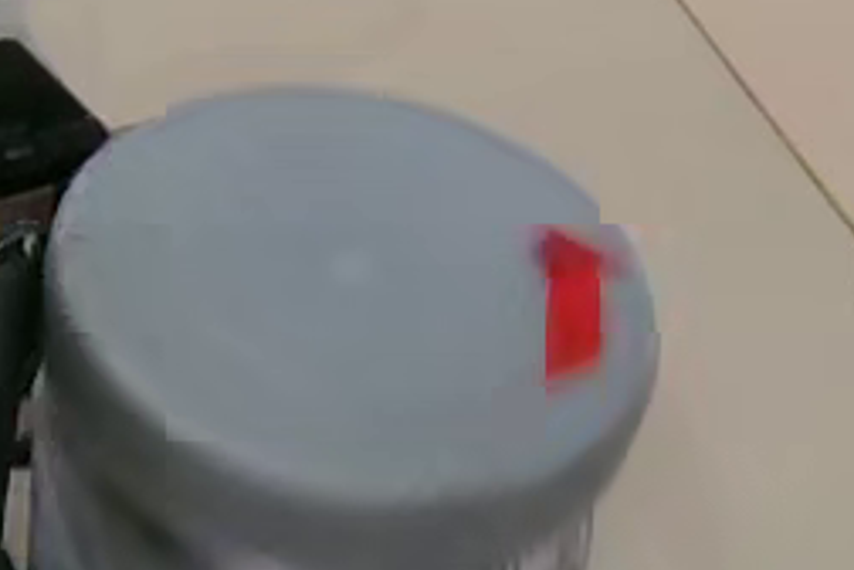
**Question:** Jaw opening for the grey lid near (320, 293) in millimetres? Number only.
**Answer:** 49

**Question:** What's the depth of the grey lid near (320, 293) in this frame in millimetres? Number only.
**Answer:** 103

